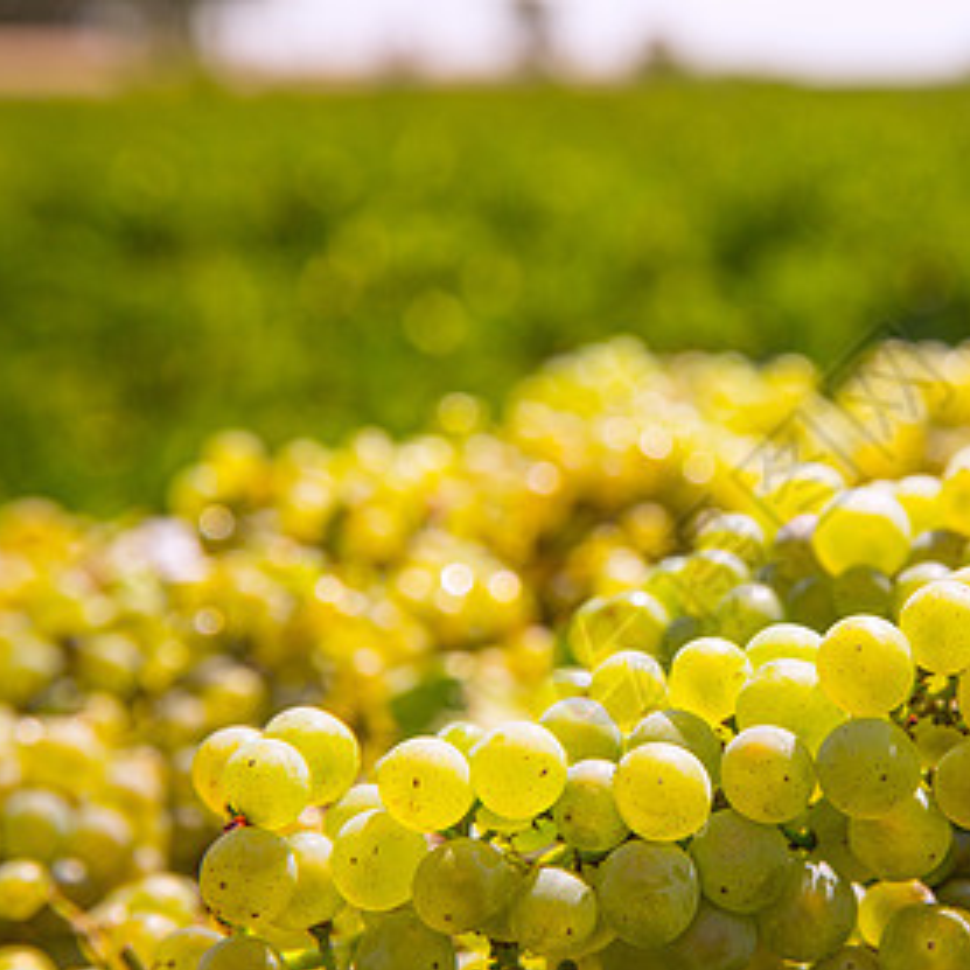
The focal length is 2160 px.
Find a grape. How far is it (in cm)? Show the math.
Position in the image: (463, 887)
Edges: (414, 905), (513, 866)
Apparent span = sqrt((513 - 414)**2 + (905 - 866)**2) = 106 px
Physical span ~ 1.3 cm
Distance from the camera = focal length * physical span / apparent span = 2160 * 1.3 / 106 = 26.5 cm
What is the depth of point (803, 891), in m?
0.284
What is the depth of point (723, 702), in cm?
30.0
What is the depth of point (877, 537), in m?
0.335
